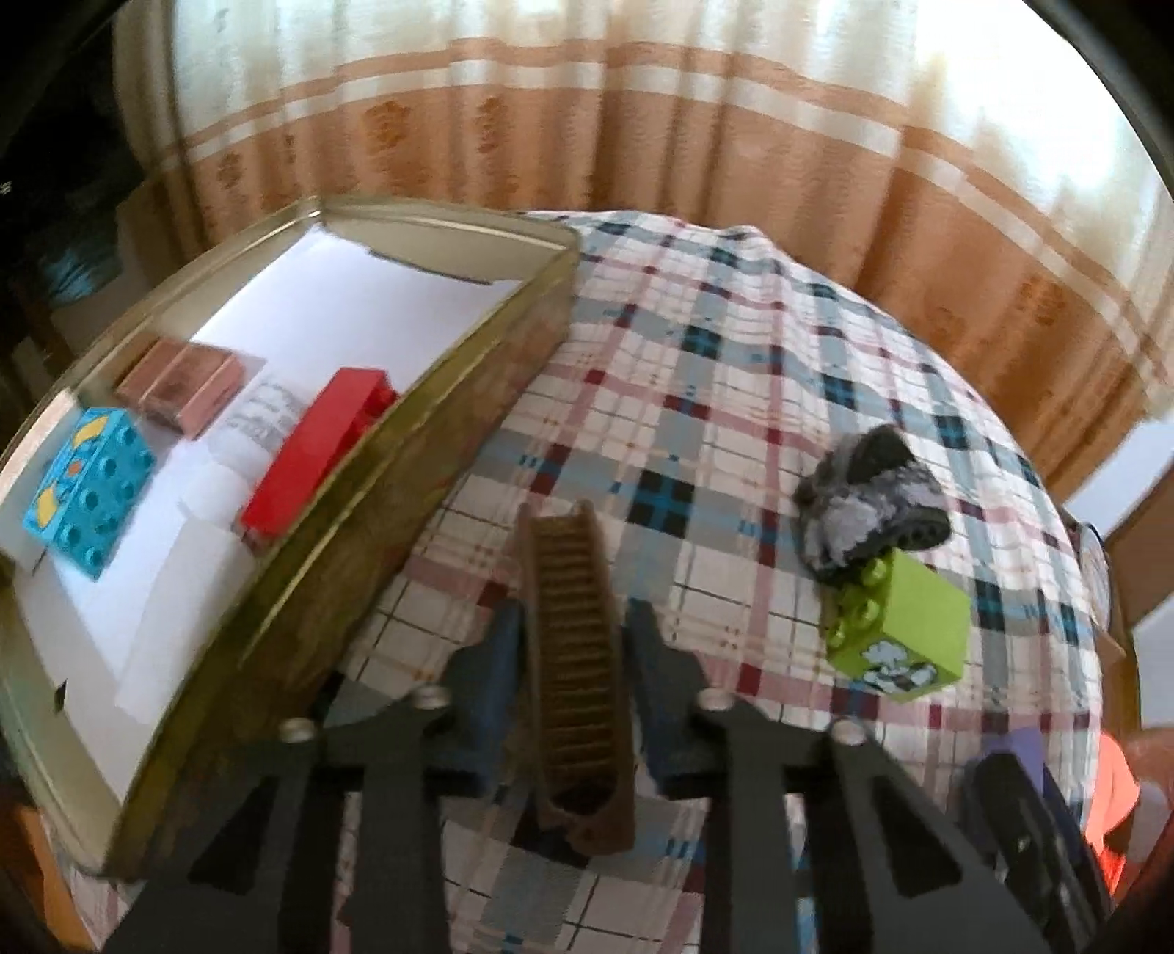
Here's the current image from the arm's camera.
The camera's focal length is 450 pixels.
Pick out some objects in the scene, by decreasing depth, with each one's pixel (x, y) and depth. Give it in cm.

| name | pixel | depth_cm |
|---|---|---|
| gray black fabric bundle | [869, 495] | 12.8 |
| red toy block | [353, 399] | 11.9 |
| white plastic bottle | [246, 439] | 10.4 |
| green toy block | [902, 630] | 9.8 |
| gold cardboard box | [270, 654] | 8.0 |

